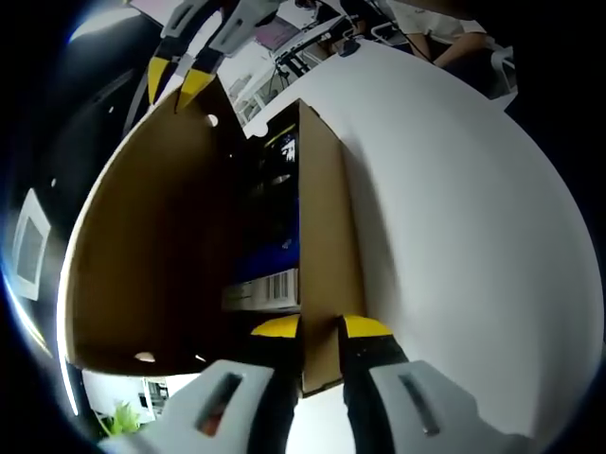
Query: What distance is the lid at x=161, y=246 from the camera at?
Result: 14.6 centimetres.
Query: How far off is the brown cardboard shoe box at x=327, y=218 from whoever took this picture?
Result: 16.0 centimetres.
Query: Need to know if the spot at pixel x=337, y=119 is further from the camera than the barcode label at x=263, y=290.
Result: Yes.
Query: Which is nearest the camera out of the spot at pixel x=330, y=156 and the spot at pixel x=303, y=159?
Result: The spot at pixel x=303, y=159.
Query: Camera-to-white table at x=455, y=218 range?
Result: 14.0 centimetres.
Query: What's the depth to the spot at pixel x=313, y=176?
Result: 16.2 centimetres.
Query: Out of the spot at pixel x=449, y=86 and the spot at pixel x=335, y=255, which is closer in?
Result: The spot at pixel x=335, y=255.
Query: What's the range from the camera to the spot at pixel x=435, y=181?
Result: 16.2 centimetres.
